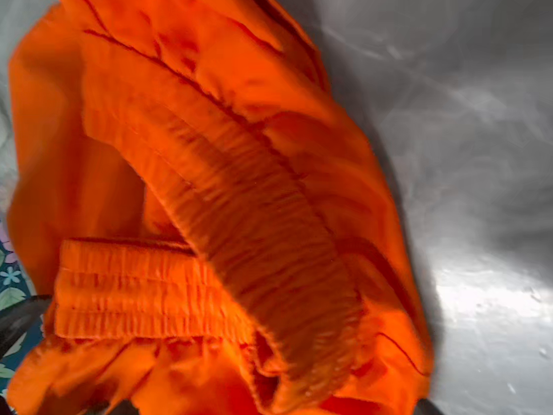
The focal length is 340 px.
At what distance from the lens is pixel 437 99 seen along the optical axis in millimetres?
118

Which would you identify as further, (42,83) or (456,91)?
(42,83)

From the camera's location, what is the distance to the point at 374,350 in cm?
14.3

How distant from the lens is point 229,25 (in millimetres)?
128

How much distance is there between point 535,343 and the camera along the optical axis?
4.70 inches

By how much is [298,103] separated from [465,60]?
0.179 ft

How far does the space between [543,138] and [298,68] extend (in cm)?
8.1

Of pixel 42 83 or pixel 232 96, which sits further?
pixel 42 83

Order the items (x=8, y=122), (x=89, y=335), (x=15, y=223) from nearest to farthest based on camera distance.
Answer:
(x=89, y=335), (x=15, y=223), (x=8, y=122)

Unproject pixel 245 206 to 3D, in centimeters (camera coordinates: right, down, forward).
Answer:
(-1.1, 0.0, 12.1)

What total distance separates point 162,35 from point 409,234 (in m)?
0.125

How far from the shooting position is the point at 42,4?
27.4cm

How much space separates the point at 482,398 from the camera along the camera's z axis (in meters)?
0.136

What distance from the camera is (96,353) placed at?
0.559 feet

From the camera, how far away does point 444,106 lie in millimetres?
118

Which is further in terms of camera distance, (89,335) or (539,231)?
(89,335)

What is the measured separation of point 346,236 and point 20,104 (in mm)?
235

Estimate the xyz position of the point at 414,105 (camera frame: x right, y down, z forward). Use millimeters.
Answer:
(49, -34, 123)

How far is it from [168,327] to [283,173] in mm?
93

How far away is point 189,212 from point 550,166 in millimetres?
116

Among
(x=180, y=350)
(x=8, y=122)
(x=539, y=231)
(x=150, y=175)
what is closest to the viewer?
(x=539, y=231)

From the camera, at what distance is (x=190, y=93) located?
136 mm

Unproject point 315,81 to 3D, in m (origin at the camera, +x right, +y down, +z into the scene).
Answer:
(0.015, -0.044, 0.131)
